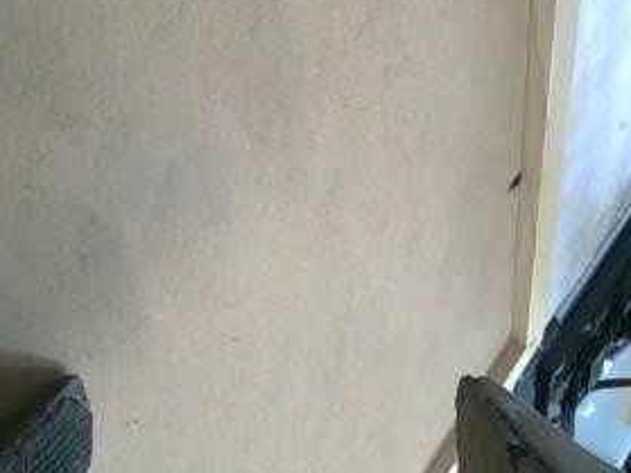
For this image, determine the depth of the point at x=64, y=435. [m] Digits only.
0.130
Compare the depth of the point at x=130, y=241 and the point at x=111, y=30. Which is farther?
point at x=130, y=241
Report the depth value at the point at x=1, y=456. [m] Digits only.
0.105
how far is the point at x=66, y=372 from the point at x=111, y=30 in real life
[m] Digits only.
0.054
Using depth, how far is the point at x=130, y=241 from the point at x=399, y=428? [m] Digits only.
0.173
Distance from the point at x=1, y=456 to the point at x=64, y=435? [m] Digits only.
0.024
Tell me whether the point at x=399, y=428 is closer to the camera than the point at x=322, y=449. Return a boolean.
False
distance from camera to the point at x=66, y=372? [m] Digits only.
0.150
